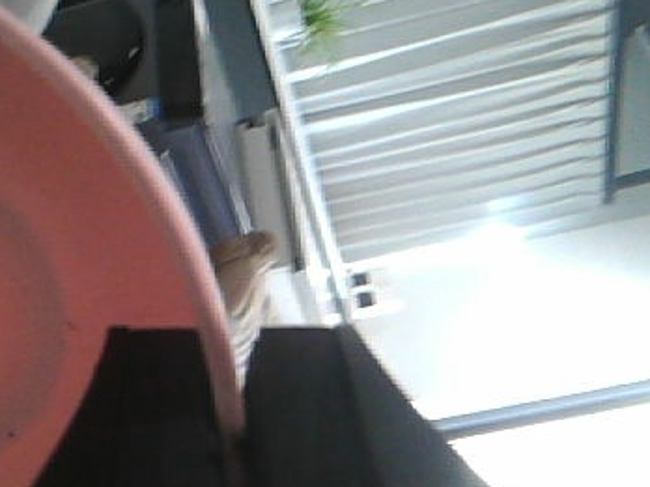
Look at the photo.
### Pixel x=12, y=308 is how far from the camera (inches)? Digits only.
6.7

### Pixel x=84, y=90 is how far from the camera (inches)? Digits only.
4.3

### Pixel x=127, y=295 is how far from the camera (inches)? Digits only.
6.1

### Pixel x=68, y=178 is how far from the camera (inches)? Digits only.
5.9

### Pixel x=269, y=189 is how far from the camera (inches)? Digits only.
89.8

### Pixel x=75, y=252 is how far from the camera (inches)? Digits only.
6.3

